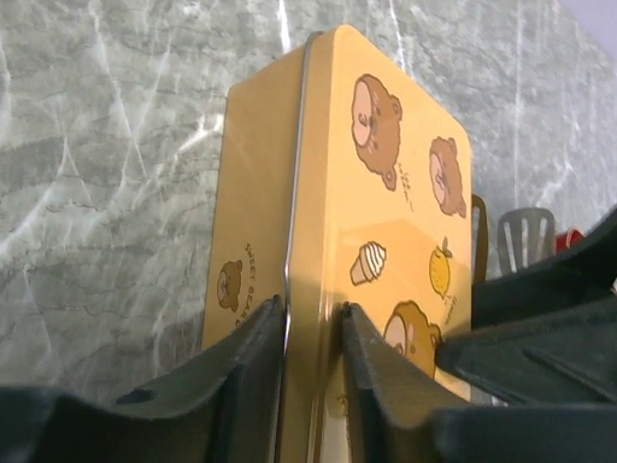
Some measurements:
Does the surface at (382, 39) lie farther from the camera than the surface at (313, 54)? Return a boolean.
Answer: true
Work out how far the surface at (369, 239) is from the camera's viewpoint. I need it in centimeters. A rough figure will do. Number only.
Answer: 16
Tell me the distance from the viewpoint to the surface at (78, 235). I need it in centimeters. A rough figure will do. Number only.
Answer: 16
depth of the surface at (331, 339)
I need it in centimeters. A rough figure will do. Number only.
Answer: 14
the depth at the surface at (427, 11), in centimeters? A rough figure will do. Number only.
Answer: 33
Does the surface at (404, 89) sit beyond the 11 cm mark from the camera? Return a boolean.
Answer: true
